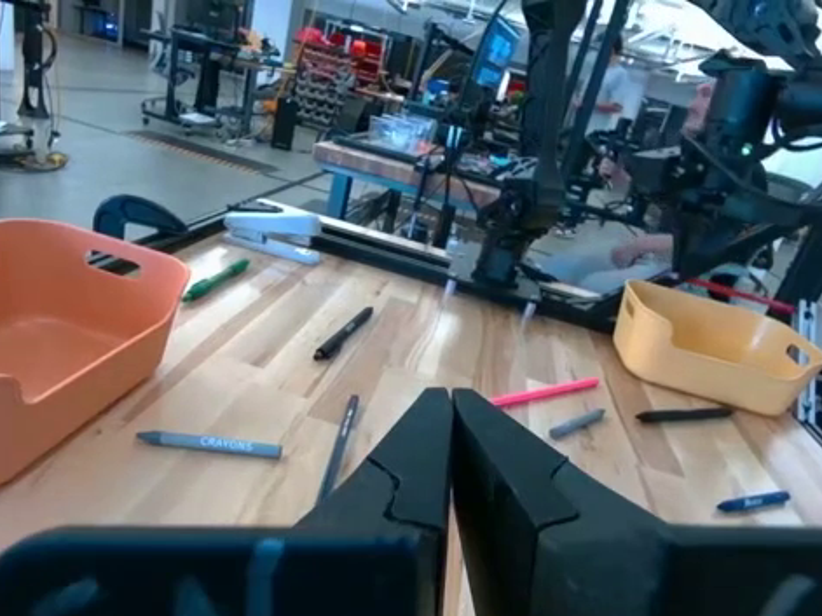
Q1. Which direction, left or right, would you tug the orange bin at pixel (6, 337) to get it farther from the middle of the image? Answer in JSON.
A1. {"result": "left"}

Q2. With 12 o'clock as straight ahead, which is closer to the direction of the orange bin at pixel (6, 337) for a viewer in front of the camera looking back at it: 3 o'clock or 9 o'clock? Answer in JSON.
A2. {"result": "3 o'clock"}

